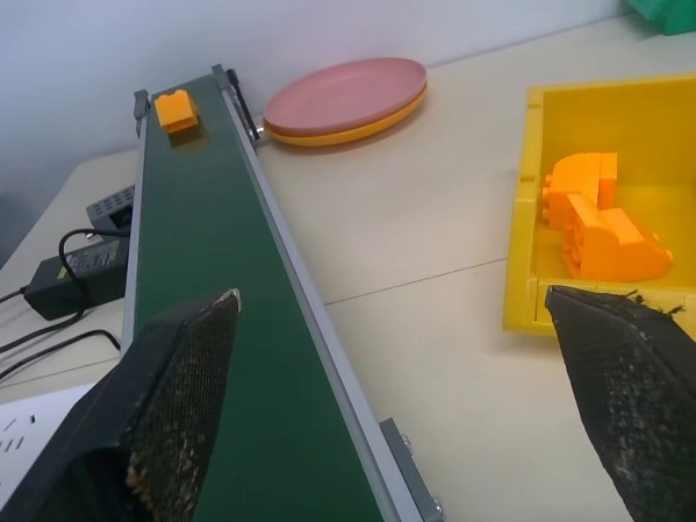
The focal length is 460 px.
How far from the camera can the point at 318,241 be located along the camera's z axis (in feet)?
1.274

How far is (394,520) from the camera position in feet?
0.469

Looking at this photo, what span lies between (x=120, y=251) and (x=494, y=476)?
33.8cm

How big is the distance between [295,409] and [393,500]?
0.177 ft

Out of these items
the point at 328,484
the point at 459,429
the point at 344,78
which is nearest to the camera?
the point at 328,484

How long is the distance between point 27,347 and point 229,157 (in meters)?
0.228

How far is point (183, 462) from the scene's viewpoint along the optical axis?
7.0 centimetres

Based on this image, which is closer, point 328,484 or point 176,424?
point 176,424

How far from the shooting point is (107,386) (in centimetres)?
6.4

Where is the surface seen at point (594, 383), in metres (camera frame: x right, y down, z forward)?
(0.045, 0.022, 0.083)

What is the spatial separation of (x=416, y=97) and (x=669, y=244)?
30.9cm

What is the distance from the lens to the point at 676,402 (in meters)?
0.062

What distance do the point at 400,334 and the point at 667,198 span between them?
0.690ft

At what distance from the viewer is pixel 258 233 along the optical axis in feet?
0.942

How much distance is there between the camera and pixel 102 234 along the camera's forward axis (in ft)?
1.458

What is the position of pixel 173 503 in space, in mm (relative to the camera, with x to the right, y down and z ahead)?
(-25, 35, 67)

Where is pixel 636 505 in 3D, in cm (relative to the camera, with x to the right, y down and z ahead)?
(4.6, 3.9, 7.2)

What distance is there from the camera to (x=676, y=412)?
0.062 metres

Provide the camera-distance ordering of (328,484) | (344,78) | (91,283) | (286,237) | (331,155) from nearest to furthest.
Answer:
(328,484)
(286,237)
(91,283)
(331,155)
(344,78)

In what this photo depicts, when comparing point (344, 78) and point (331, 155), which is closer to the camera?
point (331, 155)

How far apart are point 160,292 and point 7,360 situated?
212 mm

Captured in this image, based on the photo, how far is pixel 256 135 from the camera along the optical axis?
0.559 m
